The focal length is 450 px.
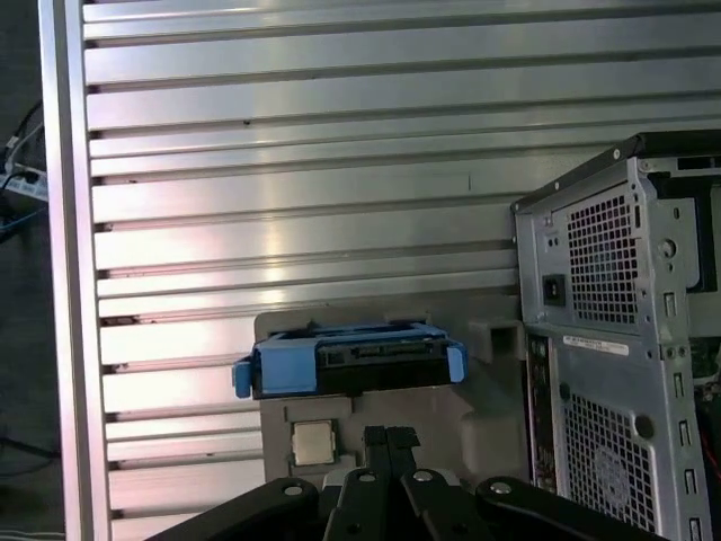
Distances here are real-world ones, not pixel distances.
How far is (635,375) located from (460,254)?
180mm

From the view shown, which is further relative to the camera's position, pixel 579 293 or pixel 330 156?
pixel 330 156

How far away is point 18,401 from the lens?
1.17 meters

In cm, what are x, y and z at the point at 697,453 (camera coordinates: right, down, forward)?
(15.9, 8.3, 20.6)

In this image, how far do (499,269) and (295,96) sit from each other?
232 mm

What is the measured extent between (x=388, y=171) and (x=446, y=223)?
0.221 feet

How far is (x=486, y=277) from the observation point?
1.256 feet

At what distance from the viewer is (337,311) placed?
0.38 metres

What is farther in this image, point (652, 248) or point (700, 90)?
point (700, 90)

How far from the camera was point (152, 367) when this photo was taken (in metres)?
0.38

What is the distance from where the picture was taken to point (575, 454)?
29.6 cm

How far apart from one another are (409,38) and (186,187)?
0.768ft

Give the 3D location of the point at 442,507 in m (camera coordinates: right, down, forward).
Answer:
(0.018, 0.051, 0.097)

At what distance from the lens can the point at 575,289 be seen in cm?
31.6

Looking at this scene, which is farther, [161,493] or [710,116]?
[710,116]

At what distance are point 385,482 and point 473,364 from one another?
0.28 meters

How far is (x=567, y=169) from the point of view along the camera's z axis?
15.29 inches

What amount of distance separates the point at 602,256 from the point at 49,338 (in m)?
1.34

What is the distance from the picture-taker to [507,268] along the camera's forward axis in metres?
0.38

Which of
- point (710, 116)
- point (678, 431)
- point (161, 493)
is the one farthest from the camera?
point (710, 116)

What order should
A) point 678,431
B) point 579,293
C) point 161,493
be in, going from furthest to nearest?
point 161,493
point 579,293
point 678,431

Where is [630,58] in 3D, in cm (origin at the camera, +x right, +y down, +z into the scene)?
(24.5, -19.6, 39.7)

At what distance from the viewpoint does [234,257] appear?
380 mm
